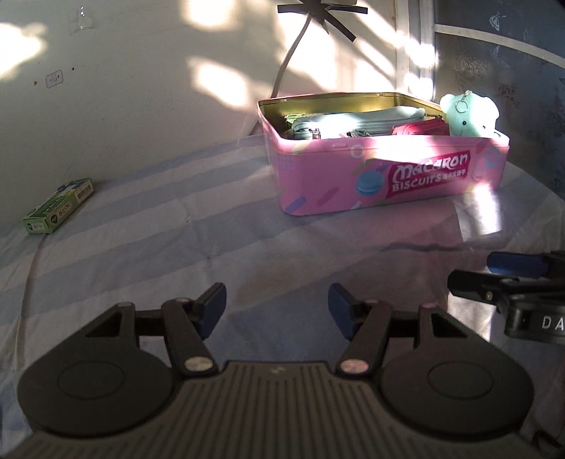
(1) which is nearer, the pink biscuit tin near x=388, y=176 or the pale blue pencil pouch near x=353, y=118
Solution: the pink biscuit tin
(2) Depth of point x=194, y=102 from the viewer, in centimetres? No need to be exact.
Solution: ~41 cm
(3) Which is at less depth: the mint plush bear near x=469, y=115 or the small green box near x=58, y=210?
Solution: the mint plush bear
(4) please estimate depth for the red pouch near x=420, y=127
Report lengths in centimetres. No need to be exact.
Solution: ~23 cm
(5) Say which is nearer to the lens: point x=448, y=100 or point x=469, y=227.
Solution: point x=469, y=227
(6) Any idea how far the red pouch near x=420, y=127 is from the mint plush bear near x=469, y=115, in centimetres? No need to be exact.
Solution: ~10 cm
(7) What's the depth of point x=247, y=261 in this frame, in centimetres? No need to be exact.
Solution: ~20 cm
